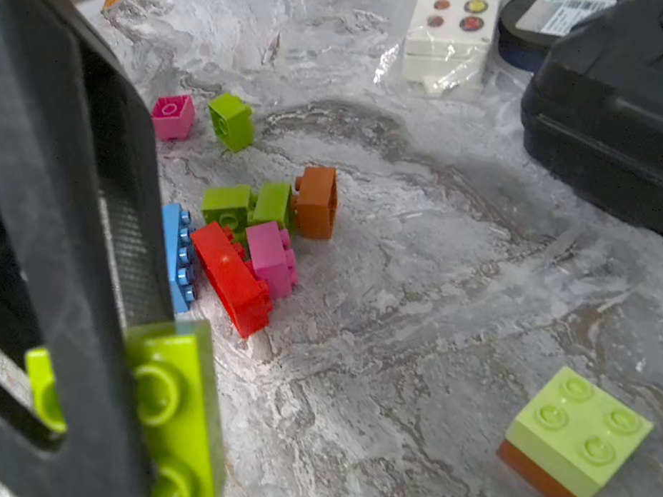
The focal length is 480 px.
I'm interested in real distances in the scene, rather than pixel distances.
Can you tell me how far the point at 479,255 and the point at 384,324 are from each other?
0.070 metres

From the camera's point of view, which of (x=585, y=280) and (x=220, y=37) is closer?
(x=585, y=280)

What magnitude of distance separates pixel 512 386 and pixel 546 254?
0.082 meters

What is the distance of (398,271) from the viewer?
0.306 meters

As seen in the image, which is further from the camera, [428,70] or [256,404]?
[428,70]

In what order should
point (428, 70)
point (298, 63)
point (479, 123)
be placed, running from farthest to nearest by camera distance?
point (298, 63)
point (428, 70)
point (479, 123)

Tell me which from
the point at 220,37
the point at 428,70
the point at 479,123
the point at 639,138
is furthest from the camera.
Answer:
the point at 220,37

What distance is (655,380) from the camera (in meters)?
0.264

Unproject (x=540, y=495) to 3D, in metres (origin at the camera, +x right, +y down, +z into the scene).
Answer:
(0.083, 0.098, 0.231)

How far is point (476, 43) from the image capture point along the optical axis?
0.388m

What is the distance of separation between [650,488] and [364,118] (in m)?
0.271

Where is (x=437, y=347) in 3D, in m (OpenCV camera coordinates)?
(0.051, 0.049, 0.274)

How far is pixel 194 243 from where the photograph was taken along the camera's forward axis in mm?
286

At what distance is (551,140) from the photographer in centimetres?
32.3

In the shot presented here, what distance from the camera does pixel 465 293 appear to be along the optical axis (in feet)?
0.970

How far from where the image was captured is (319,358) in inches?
10.66

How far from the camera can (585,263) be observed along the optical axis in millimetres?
305

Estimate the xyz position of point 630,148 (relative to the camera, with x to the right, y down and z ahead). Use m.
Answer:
(0.140, -0.045, 0.288)

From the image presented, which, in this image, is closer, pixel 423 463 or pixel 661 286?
pixel 423 463

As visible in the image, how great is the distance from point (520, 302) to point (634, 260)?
0.063m

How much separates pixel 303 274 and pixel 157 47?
34.9 cm

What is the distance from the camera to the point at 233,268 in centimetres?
27.2

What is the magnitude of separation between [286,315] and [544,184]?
179mm
